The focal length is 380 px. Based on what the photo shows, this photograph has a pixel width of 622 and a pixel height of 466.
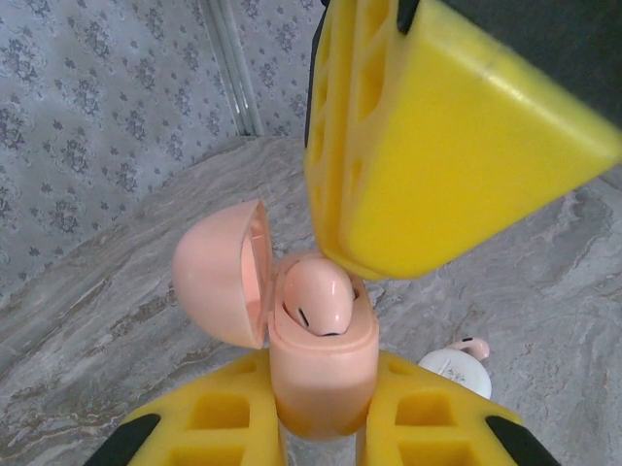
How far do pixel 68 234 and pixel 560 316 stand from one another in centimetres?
60.2

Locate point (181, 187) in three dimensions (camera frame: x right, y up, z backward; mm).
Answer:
(-222, 76, -628)

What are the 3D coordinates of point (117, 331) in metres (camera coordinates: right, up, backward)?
(-0.196, -0.097, -0.374)

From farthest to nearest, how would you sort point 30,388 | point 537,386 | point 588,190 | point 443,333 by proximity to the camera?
1. point 588,190
2. point 30,388
3. point 443,333
4. point 537,386

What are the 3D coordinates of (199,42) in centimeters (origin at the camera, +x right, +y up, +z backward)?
(-22.1, 36.5, -72.0)

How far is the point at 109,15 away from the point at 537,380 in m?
0.695

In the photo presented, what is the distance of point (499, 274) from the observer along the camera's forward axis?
13.74 inches

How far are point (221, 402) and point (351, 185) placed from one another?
0.046m

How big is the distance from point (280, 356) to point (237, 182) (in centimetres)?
56.5

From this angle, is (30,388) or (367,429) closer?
(367,429)

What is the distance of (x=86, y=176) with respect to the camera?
55.5 cm

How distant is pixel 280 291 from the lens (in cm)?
7.2

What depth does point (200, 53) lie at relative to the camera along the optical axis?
0.726m

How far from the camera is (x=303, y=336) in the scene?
0.065 meters

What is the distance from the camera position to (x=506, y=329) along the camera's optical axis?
29.9 cm

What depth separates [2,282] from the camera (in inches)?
18.66

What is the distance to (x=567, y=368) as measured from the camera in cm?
26.5

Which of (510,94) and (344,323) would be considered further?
(344,323)

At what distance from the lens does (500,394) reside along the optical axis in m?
0.258

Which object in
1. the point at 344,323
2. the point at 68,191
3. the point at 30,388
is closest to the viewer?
the point at 344,323

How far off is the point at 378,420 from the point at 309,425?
0.043 feet

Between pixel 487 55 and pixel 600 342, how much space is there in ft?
1.037

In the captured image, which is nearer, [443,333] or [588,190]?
[443,333]
